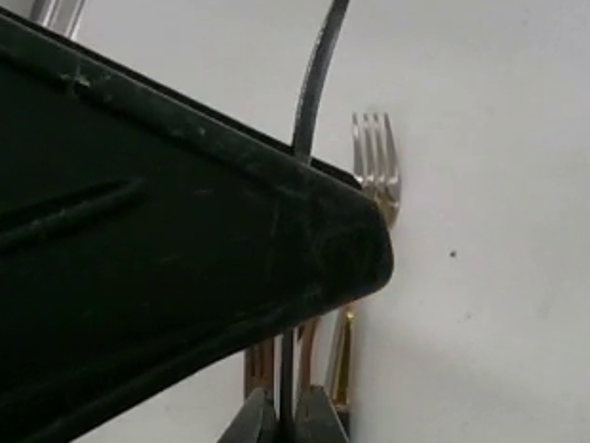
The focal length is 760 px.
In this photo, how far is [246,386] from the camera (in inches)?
14.97

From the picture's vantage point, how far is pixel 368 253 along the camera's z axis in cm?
10.3

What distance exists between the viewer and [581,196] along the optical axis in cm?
31.0

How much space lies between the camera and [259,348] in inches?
14.69

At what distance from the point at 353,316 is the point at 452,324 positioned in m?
0.050

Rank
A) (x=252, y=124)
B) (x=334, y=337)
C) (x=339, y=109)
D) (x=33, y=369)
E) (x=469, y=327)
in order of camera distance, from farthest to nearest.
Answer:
(x=252, y=124), (x=339, y=109), (x=334, y=337), (x=469, y=327), (x=33, y=369)

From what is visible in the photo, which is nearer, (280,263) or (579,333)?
(280,263)

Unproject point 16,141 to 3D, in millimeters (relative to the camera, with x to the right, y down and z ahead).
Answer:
(-31, -9, 85)

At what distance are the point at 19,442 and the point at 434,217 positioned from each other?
0.279 metres

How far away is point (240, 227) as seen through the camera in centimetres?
9.5

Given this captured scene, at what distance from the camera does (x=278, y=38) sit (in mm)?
423

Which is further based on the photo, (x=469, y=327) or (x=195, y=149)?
(x=469, y=327)

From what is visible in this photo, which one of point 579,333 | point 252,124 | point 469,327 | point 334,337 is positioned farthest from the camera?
point 252,124

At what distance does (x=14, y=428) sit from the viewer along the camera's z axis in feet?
0.282

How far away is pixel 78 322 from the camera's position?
90mm

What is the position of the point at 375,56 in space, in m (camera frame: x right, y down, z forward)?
(0.040, -0.081, 0.384)

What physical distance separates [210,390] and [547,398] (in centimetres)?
17.8

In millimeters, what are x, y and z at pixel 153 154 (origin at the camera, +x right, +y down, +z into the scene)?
(-17, -8, 90)

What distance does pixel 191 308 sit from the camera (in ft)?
0.310

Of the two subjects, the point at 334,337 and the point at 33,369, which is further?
the point at 334,337

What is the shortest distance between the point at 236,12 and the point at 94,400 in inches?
15.06

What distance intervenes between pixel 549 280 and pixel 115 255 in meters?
0.254

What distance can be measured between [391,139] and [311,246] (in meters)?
0.274
